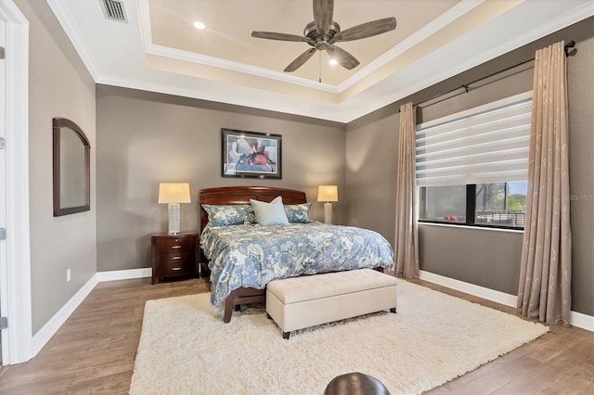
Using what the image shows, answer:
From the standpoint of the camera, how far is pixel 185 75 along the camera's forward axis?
3799mm

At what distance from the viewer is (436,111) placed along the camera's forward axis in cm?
381

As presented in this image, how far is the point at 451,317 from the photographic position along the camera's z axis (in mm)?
2590

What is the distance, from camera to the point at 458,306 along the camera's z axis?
2.86 m

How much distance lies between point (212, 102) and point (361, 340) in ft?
13.4

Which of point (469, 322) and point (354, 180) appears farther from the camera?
point (354, 180)

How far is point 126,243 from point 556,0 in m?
5.50

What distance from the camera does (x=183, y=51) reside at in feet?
12.3

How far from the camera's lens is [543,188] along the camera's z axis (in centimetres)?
258

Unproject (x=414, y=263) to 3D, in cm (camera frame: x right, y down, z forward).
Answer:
(171, 97, 398)

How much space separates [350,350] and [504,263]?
219 cm

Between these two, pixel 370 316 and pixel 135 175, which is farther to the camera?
pixel 135 175

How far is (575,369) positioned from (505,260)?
1.34 metres

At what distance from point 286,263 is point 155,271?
6.83 feet

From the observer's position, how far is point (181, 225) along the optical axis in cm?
427

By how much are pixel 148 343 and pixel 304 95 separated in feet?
13.5

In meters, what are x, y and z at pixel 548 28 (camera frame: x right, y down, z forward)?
(2.43, -1.63, 2.63)

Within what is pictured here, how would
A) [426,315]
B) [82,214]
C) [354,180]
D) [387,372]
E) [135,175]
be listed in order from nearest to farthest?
[387,372]
[426,315]
[82,214]
[135,175]
[354,180]

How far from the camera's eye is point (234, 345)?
2.09m

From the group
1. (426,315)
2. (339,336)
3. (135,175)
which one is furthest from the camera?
(135,175)

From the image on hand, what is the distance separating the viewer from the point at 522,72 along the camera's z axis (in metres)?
2.88

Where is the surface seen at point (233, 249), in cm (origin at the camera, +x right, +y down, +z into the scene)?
(-58, 48, 250)
